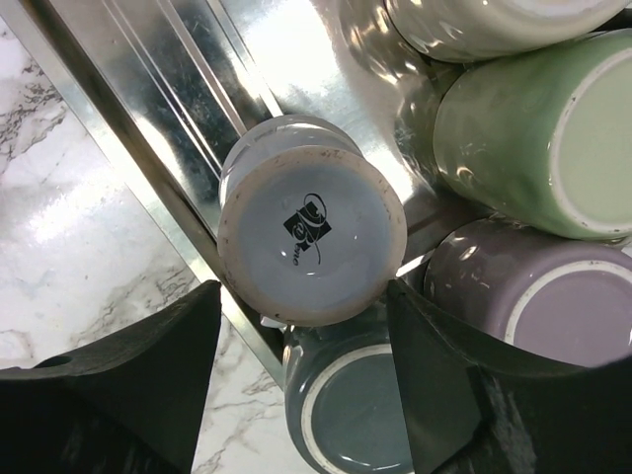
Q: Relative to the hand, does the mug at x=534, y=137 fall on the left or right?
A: Right
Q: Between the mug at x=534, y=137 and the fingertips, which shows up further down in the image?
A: The fingertips
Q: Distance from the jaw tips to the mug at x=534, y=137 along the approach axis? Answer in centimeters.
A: Around 4.1 centimeters
